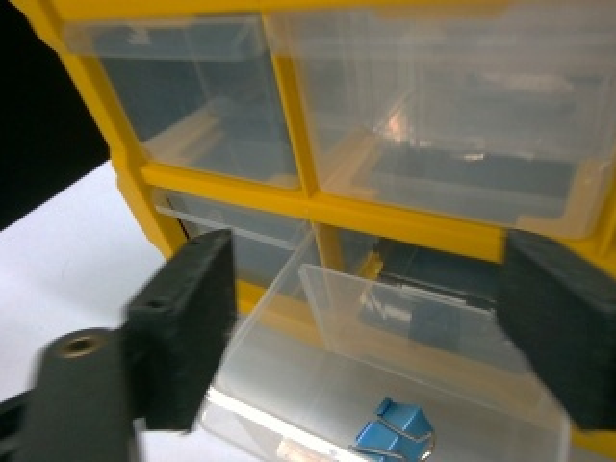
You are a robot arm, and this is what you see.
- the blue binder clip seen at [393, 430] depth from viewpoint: 18.9 centimeters
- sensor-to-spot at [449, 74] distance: 13.1 centimeters
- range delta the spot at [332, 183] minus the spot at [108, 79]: -3.4 centimeters
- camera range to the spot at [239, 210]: 22.9 centimeters
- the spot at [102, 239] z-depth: 42.3 centimeters
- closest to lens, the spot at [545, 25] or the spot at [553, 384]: The spot at [553, 384]
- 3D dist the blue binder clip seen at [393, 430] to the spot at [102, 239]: 34.6 centimeters
